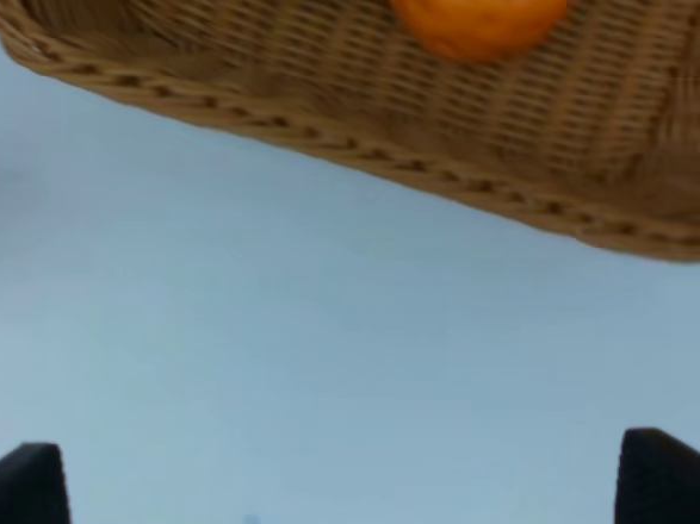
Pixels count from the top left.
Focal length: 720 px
**For alignment with the orange located at (x=479, y=24), what lateral step should the arm take? No need to be exact. Reply in plain English.**
Compared with the fingertips, the orange located at (x=479, y=24) sits off to the side by 6 centimeters right.

**How far left or right should I steer the arm to line up with the light orange-tan basket located at (x=296, y=113)? No need to be exact. Reply in plain English.**
To be in line with the light orange-tan basket located at (x=296, y=113), the fingertips should slide 1 centimeter left.

**How far is the light orange-tan basket located at (x=296, y=113) beyond where the jaws currently end, along the gripper axis? No need to be exact. Reply in plain English.**
Along where the gripper points, the separation between its tips and the light orange-tan basket located at (x=296, y=113) is 16 centimeters.

